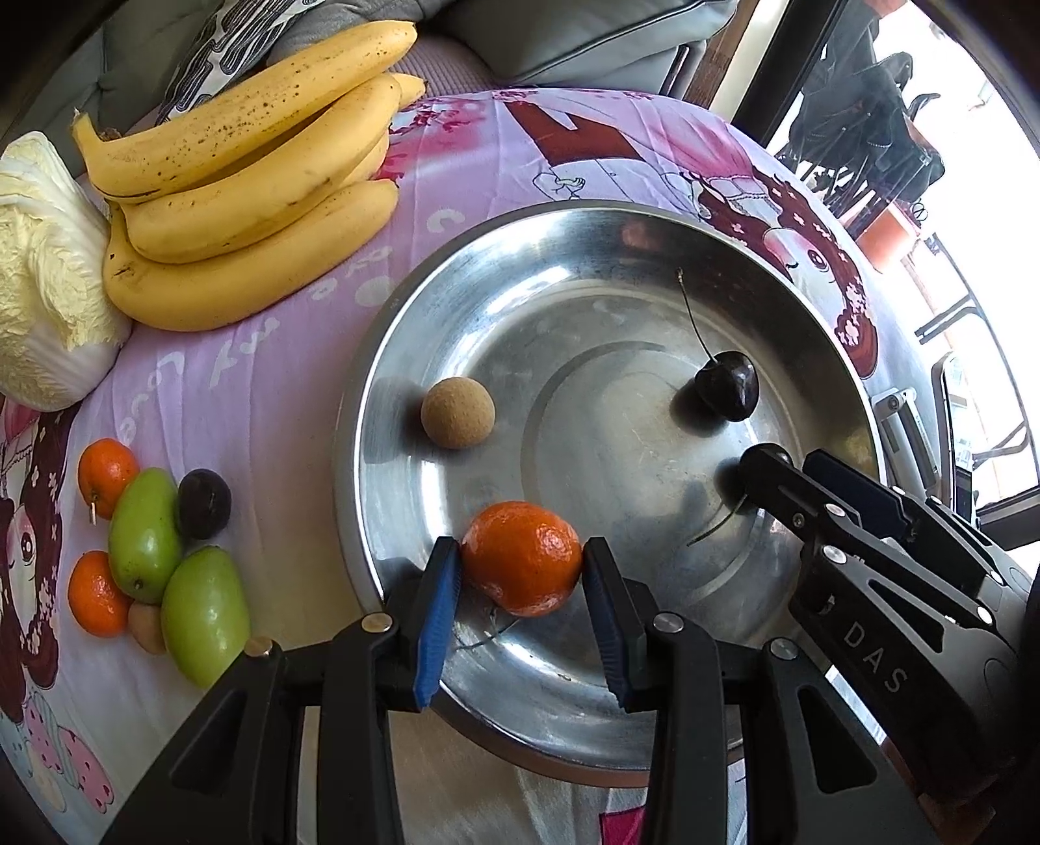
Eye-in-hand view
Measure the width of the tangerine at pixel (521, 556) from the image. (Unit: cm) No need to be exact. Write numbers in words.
four centimetres
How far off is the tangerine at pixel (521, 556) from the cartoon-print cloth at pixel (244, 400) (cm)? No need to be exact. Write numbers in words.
fourteen centimetres
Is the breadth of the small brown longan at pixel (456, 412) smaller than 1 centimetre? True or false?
false
